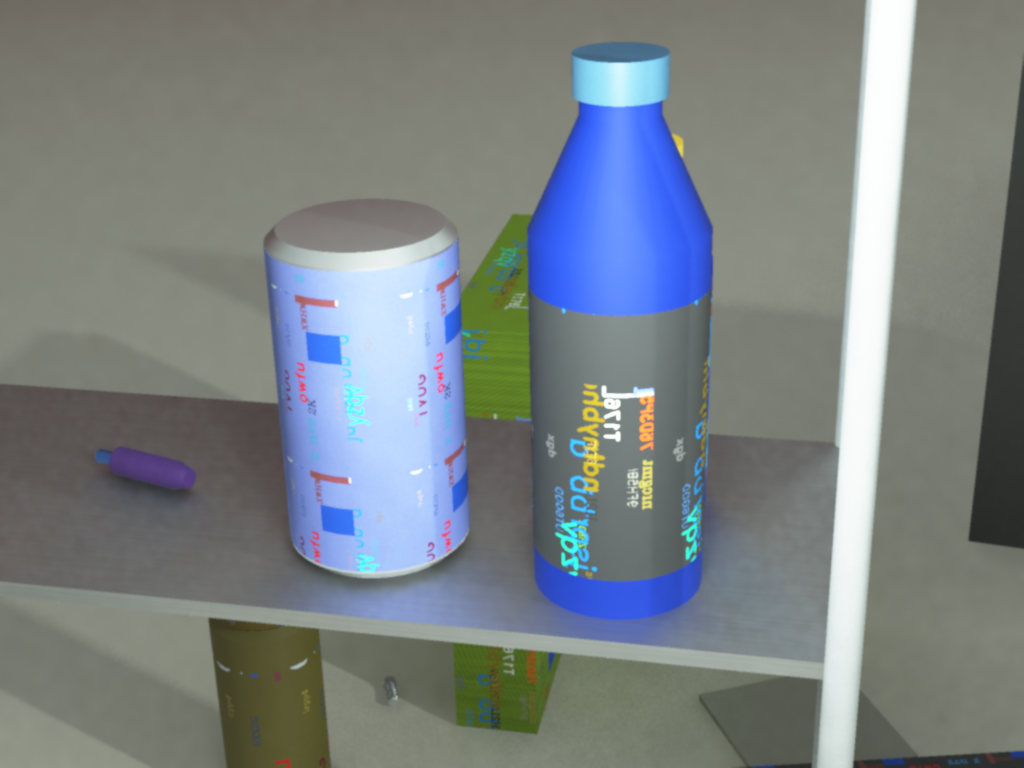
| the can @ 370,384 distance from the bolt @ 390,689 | 0.537 m |
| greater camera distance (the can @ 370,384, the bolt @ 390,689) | the bolt |
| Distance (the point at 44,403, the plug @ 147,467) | 0.106 m |
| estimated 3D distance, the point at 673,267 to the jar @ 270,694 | 0.486 m |
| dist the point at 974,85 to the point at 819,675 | 2.182 m |
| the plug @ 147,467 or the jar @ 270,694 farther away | the jar |
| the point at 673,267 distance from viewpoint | 0.470 m |
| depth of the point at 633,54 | 0.465 m |
